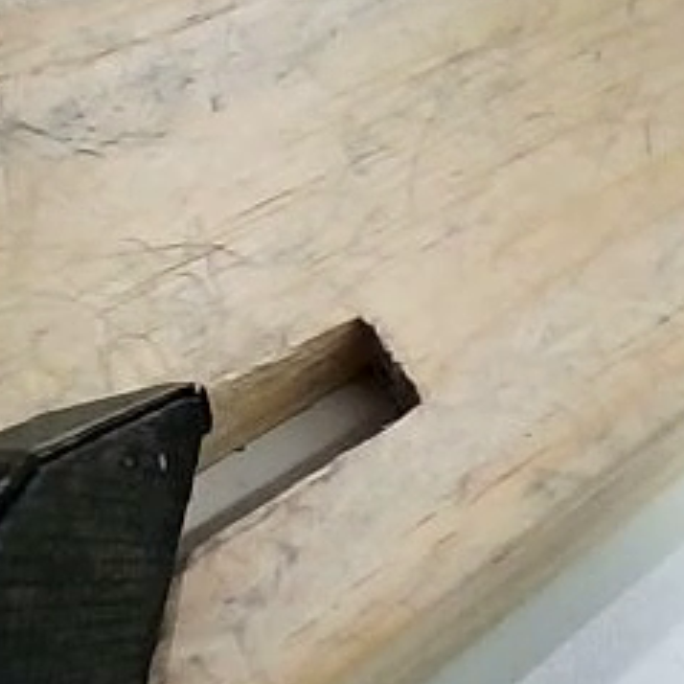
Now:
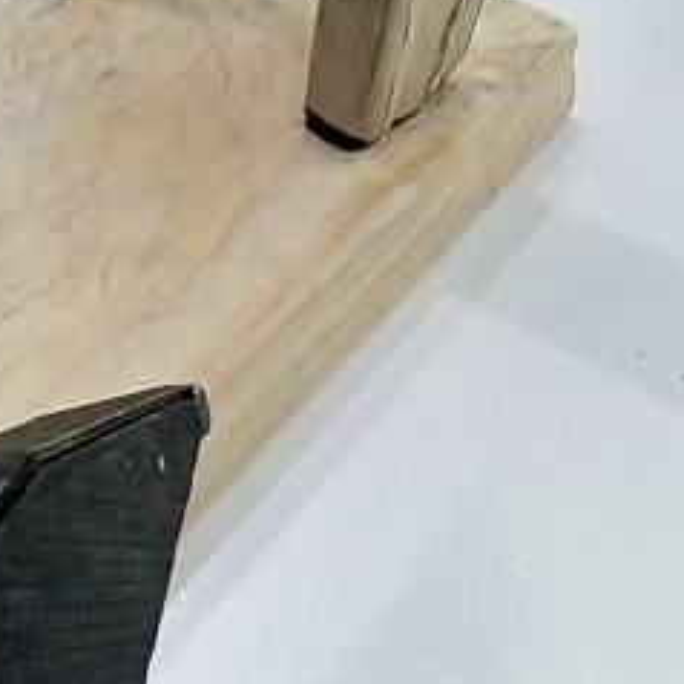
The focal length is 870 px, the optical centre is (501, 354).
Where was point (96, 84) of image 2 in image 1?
out of view
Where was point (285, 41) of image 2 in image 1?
out of view
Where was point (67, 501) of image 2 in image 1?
on the gripper
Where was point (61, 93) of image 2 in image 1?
out of view
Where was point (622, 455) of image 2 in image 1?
out of view
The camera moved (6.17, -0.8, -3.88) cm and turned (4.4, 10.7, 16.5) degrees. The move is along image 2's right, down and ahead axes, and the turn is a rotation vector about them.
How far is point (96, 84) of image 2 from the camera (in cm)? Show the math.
In image 1: out of view, so can't triangulate
Estimated depth ≈ 18.6 cm
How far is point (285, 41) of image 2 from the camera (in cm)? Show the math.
In image 1: out of view, so can't triangulate
Estimated depth ≈ 19.9 cm
